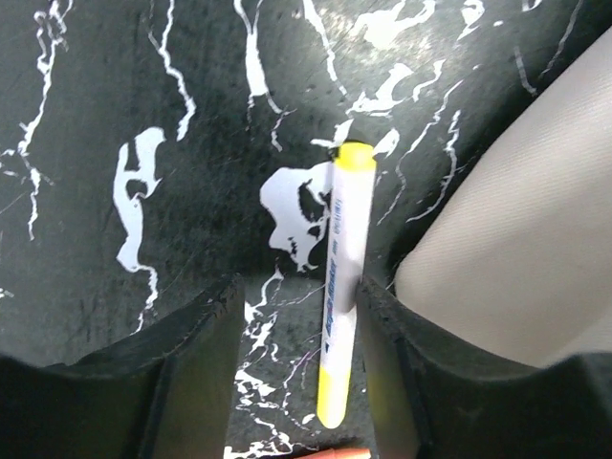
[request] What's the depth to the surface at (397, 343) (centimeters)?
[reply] Roughly 8.5 centimeters.
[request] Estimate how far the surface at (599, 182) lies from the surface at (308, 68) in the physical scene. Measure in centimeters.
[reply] Roughly 9.0 centimeters.
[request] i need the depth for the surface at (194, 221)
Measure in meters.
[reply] Roughly 0.139 meters.
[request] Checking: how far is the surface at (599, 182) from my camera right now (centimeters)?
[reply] Roughly 11.7 centimeters.
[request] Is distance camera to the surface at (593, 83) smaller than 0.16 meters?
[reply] Yes.
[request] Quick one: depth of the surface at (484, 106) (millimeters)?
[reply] Roughly 132 millimeters.
